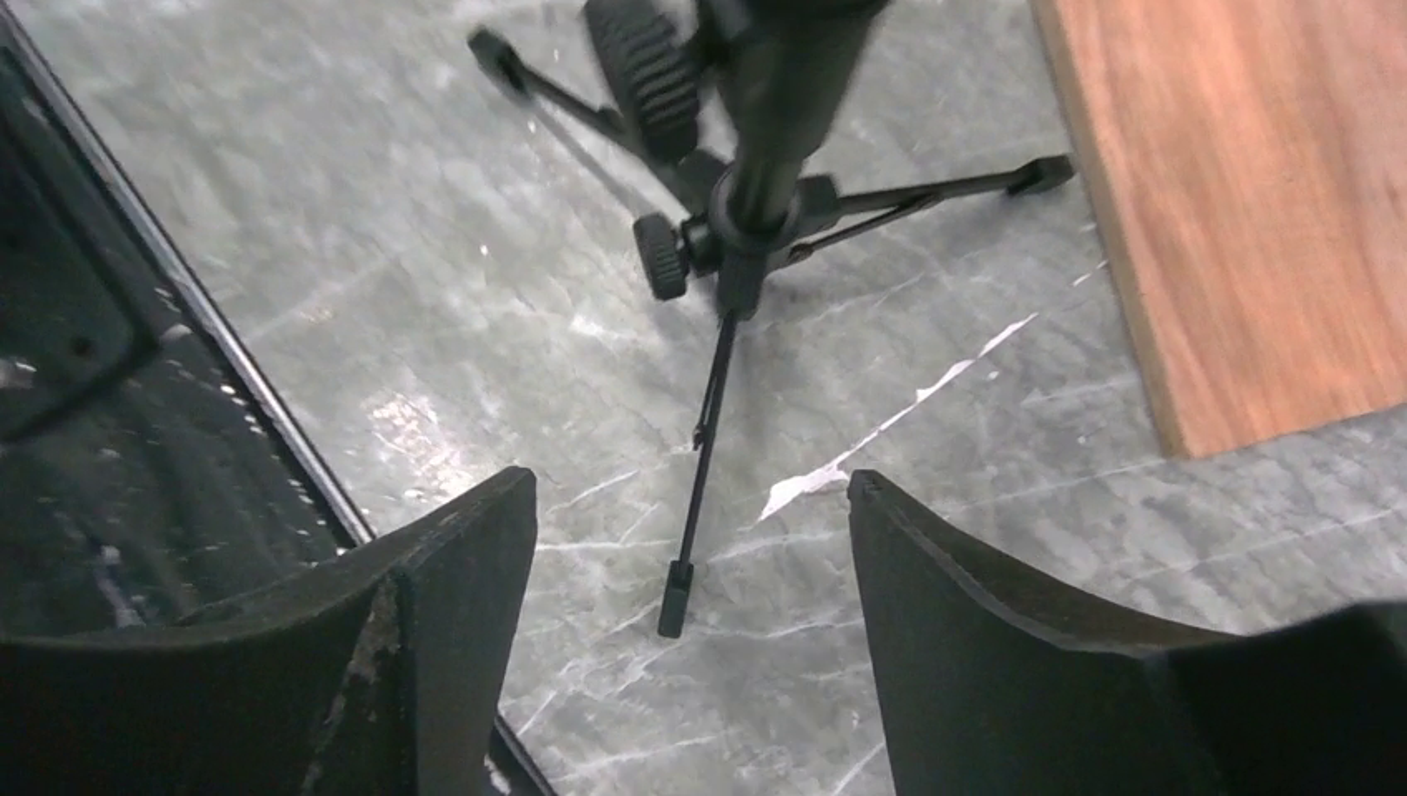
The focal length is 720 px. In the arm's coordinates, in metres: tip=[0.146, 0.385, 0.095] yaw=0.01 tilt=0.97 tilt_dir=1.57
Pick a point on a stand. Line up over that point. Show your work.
Stand: pixel (774, 53)
Spot straight below the gripper: (695, 480)
Offset right in the image ≈ 0.013 m
Offset up in the image ≈ 0.054 m
Image right, in the arm's axes = (cos(yaw), sin(yaw)) = (cos(0.01), sin(0.01)) = (1.000, 0.010)
Image up, in the arm's axes = (-sin(yaw), cos(yaw)) = (-0.010, 1.000)
Move = offset right × image right + offset up × image up = 0.013 × (1.000, 0.010) + 0.054 × (-0.010, 1.000) = (0.012, 0.054) m
Target = tip + move = (0.146, 0.385) + (0.012, 0.054) = (0.158, 0.439) m
Distance to move = √(0.012² + 0.054²) = 0.055 m
Lined up before moving (within 0.02 m)? 0.055 ≥ 0.02, so no
